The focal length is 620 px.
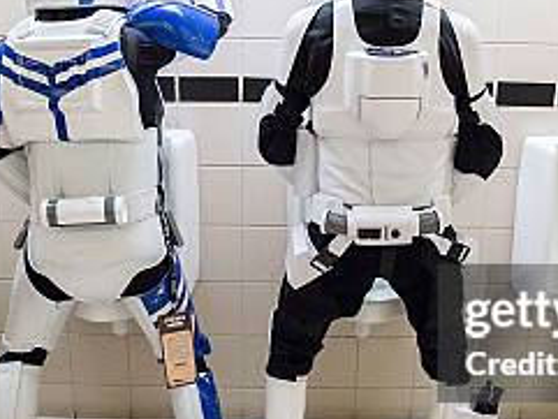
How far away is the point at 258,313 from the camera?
228cm

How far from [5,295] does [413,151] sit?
1.56 m

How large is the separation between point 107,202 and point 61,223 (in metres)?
0.13

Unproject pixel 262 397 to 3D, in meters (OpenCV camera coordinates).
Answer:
(-0.05, 0.70, 2.38)

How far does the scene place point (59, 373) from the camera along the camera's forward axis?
2.39 m

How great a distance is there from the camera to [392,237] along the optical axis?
5.13 feet

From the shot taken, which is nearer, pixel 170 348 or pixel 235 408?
pixel 170 348

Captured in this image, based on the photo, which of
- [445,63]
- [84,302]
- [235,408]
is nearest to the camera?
[445,63]

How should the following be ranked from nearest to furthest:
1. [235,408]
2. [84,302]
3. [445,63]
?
[445,63] < [84,302] < [235,408]

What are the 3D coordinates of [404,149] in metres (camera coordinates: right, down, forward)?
(0.32, -0.16, 1.57)

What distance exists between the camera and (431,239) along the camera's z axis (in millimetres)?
1619

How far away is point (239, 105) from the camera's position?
2063 millimetres

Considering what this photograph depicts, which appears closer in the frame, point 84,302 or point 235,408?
point 84,302

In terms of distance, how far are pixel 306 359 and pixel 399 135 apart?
0.69 m

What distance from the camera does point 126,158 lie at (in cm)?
163

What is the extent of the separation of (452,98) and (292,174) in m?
0.50

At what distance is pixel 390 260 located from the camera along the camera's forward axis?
1640mm

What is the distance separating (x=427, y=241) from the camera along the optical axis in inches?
64.0

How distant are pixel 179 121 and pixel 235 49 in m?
0.30

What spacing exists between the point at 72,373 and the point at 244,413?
65cm

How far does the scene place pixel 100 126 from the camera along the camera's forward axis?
1.56 meters

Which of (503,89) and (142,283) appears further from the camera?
(503,89)

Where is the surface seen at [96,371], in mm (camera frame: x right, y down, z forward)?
(-666, 590, 2368)
